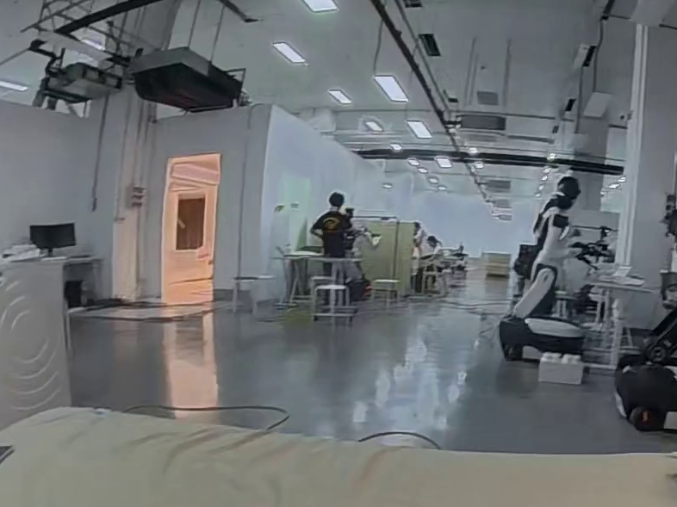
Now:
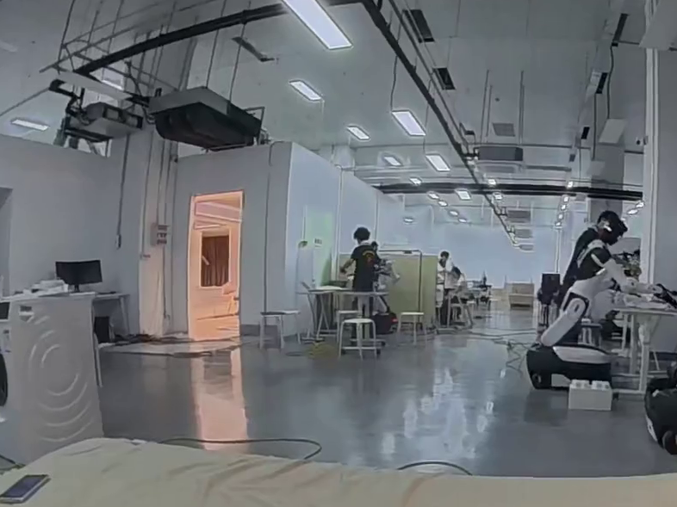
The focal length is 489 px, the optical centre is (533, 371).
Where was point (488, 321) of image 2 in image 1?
[463, 290]
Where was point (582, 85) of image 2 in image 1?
[570, 57]
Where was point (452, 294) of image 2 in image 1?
[428, 262]
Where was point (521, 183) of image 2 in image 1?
[502, 153]
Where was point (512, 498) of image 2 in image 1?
[472, 474]
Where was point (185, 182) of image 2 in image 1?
[163, 144]
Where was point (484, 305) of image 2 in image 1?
[460, 273]
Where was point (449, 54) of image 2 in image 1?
[435, 20]
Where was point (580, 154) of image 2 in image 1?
[564, 126]
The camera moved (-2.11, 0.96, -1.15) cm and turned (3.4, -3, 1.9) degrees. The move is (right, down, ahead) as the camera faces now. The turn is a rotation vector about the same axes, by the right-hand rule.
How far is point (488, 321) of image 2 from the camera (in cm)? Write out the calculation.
In image 1: (463, 290)
Lens distortion: small
With the camera's turn undone = (463, 290) rotated by (-3.4, 3, -1.9) degrees = (487, 322)
Parallax in x = 487 − 488 = -1 px, too small to triangulate
Estimated depth ≈ 664.1 cm
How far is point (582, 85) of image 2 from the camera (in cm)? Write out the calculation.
In image 1: (570, 57)
Lens distortion: too large to triangulate
Estimated depth ≈ 664.0 cm
